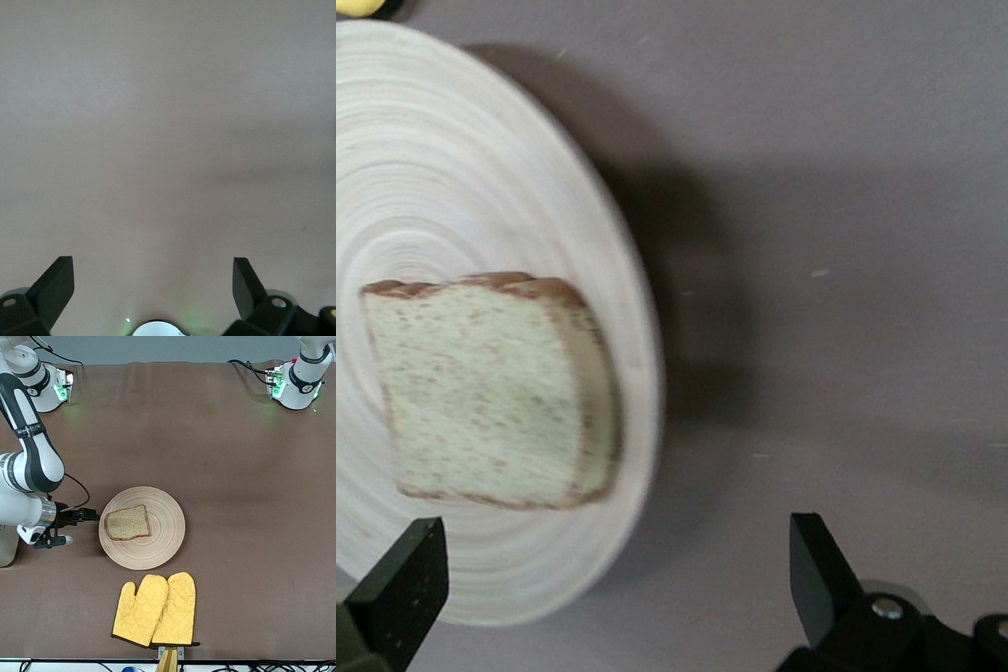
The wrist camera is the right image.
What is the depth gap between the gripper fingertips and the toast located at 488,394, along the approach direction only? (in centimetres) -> 10.7
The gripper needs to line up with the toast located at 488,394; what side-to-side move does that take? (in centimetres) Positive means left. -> 6.6
